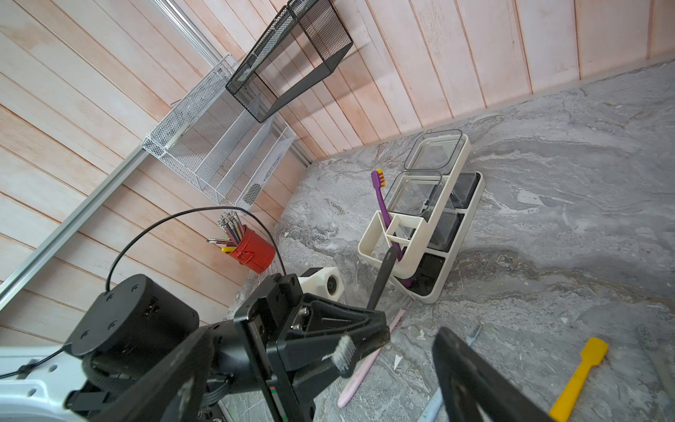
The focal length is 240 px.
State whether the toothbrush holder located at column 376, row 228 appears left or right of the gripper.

Right

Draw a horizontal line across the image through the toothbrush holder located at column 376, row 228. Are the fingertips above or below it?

Below

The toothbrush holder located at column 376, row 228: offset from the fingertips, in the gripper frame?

8.1 centimeters to the right, 10.6 centimeters down, 26.0 centimeters forward

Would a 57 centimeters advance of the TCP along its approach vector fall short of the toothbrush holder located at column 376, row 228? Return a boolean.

False

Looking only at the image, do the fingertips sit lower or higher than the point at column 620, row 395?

Higher

